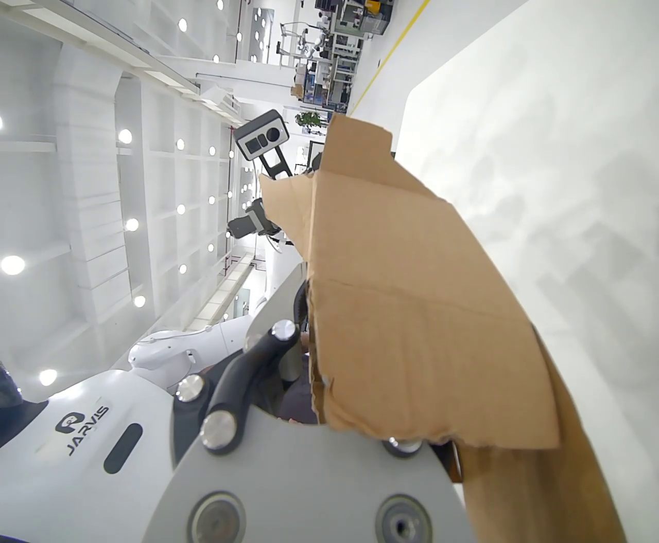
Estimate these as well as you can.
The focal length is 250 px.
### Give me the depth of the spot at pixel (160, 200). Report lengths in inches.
Somewhere near 199 in.

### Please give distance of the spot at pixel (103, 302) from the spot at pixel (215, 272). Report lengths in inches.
Around 118 in, point to point.

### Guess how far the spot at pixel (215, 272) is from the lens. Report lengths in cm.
Somewhere near 684 cm.

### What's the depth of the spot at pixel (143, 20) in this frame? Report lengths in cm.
363 cm, roughly.

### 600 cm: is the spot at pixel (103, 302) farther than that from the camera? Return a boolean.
False

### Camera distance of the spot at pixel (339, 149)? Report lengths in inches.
Approximately 5 in.

